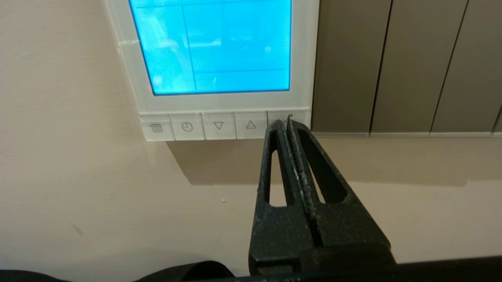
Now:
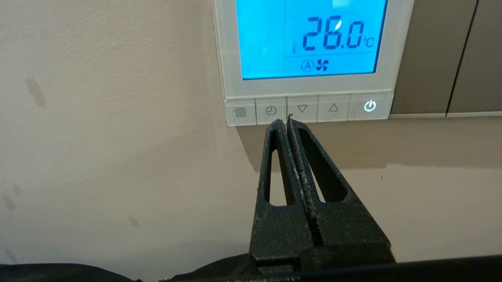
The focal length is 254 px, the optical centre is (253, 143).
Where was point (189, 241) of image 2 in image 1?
[135, 250]
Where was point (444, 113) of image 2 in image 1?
[367, 133]
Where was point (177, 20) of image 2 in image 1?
[90, 31]
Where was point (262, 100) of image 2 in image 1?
[177, 117]
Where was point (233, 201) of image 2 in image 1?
[173, 212]
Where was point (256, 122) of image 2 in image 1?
[174, 138]
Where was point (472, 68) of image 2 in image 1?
[391, 88]
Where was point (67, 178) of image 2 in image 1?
[0, 187]
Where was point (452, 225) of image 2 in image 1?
[399, 241]
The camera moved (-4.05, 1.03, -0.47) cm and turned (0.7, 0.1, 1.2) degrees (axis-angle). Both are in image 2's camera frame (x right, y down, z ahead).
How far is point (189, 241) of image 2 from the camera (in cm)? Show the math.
Same point in image 1: (135, 250)
Lens distortion: small
Without the rotation = (135, 250) rotated by (-0.7, -0.1, -1.2) degrees = (136, 256)
Disparity in x = 136 - 189 = -53 px
Pixels from centre = 136 - 253 = -117 px
Depth = (focal length * move right - pixels from centre * move ahead) / disparity = (254 * (-4.05) - (-117) * (-0.47)) / (-53) = (-1028.7 - 54.99) / (-53) = -1083.69 / (-53) = 20.4 cm
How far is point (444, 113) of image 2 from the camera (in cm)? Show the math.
Same point in image 1: (367, 133)
Lens distortion: small
Without the rotation = (367, 133) rotated by (-0.7, -0.1, -1.2) degrees = (366, 134)
Disparity in x = 366 - 444 = -78 px
Pixels from centre = 366 - 253 = 113 px
Depth = (focal length * move right - pixels from centre * move ahead) / disparity = (254 * (-4.05) - 113 * (-0.47)) / (-78) = (-1028.7 - (-53.11)) / (-78) = -975.59 / (-78) = 12.5 cm
